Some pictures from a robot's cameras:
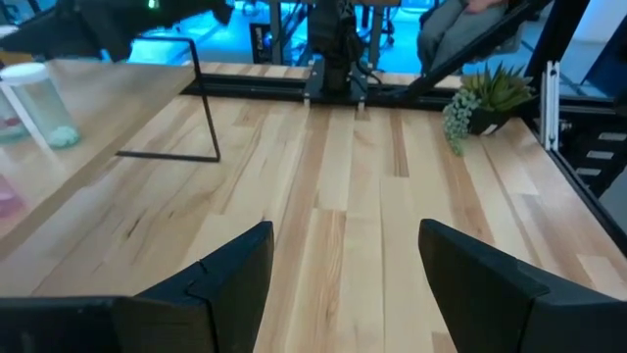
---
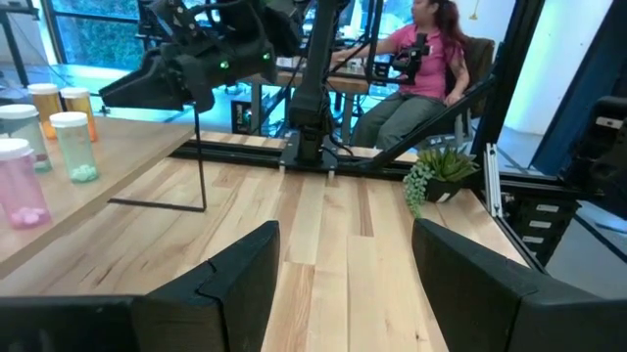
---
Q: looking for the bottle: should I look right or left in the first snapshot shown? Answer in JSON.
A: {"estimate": "left"}
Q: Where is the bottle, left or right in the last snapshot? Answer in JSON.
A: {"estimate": "left"}
